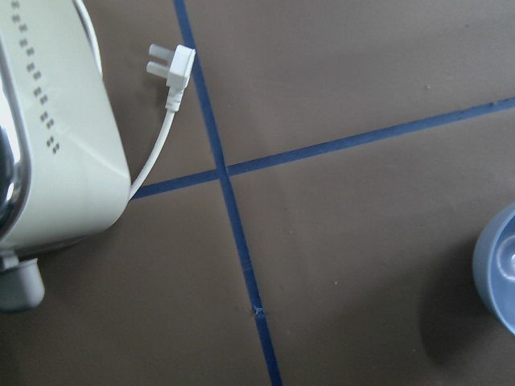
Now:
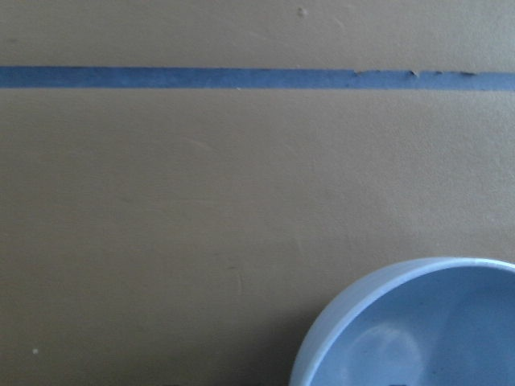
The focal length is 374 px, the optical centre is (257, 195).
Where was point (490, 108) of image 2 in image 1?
out of view
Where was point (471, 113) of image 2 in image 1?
out of view
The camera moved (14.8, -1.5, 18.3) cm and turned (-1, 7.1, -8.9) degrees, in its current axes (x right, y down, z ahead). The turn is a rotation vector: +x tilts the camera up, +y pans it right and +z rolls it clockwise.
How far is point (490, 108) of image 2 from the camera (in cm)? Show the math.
Same point in image 1: out of view, so can't triangulate
Estimated depth ≈ 20.0 cm
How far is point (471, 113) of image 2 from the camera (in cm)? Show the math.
Same point in image 1: out of view, so can't triangulate
Estimated depth ≈ 19.9 cm
